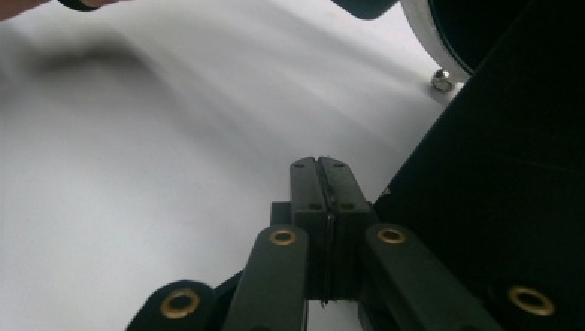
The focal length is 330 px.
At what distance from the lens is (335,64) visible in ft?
0.569

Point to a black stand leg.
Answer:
(511, 209)

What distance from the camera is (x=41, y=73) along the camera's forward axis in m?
0.162

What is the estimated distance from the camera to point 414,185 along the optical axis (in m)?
0.077

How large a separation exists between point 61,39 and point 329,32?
0.494 feet

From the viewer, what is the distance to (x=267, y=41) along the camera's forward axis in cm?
18.3

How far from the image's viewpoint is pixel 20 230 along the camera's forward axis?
0.383 ft

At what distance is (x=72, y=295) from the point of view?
4.15 inches

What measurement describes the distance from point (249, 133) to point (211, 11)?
10.0 cm

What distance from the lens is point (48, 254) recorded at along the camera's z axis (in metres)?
0.112

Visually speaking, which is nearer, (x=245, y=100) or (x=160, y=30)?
(x=245, y=100)

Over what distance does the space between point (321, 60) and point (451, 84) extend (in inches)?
2.65

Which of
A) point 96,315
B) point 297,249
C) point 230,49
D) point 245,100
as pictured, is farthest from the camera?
point 230,49

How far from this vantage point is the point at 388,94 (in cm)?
16.2

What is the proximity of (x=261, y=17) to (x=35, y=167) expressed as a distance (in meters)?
0.141

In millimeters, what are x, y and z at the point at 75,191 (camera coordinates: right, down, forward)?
(-86, 10, 126)

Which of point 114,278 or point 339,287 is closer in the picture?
point 339,287

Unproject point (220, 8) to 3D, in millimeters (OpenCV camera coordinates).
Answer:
(-45, -97, 199)
